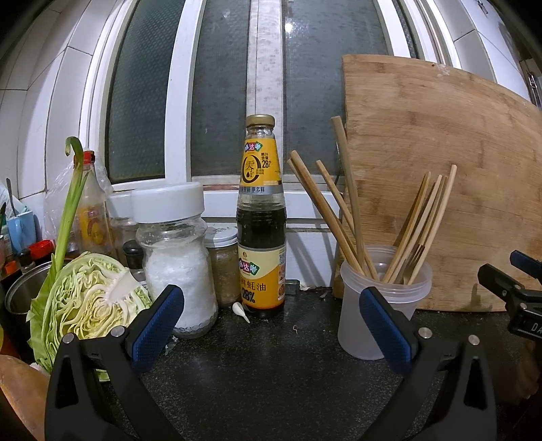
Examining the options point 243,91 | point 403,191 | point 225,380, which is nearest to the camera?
point 225,380

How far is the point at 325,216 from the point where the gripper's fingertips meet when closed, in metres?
0.085

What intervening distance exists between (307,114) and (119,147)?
373mm

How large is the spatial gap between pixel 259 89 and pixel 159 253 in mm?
267

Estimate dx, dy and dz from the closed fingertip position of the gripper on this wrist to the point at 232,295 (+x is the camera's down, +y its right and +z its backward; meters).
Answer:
(0.057, -0.048, -0.134)

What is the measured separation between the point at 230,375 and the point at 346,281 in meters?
0.144

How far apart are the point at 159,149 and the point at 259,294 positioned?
0.301 m

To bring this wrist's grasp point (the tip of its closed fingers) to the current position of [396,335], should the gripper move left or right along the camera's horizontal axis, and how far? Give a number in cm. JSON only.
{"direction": "right", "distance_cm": 5.0}

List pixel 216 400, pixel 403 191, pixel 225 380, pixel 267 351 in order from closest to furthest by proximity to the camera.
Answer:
1. pixel 216 400
2. pixel 225 380
3. pixel 267 351
4. pixel 403 191

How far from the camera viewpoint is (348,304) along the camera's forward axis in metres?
0.182

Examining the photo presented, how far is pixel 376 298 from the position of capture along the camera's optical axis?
0.293 ft

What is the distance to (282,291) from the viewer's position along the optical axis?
0.833ft

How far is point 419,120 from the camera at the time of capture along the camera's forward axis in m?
0.205

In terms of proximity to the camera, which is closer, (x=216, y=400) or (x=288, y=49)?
(x=216, y=400)

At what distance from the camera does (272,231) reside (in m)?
0.224

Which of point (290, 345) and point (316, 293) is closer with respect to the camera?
point (290, 345)

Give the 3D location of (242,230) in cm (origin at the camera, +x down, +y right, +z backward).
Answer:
(0.5, -3.0, -23.0)

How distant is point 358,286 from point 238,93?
30.5cm

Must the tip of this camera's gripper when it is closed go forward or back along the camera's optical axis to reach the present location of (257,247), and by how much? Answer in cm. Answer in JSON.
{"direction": "forward", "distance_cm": 9.6}

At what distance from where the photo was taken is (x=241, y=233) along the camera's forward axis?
0.232m

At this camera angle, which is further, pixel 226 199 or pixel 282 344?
pixel 226 199

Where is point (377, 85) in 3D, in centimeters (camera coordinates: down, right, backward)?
(-20.3, 15.6, -22.2)

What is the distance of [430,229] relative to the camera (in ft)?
0.579

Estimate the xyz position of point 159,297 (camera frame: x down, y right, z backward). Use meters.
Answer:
(0.035, -0.054, -0.088)

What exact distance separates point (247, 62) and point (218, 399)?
1.418 ft

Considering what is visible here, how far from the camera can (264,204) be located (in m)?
0.217

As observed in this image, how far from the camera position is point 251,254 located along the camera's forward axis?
22.9 cm
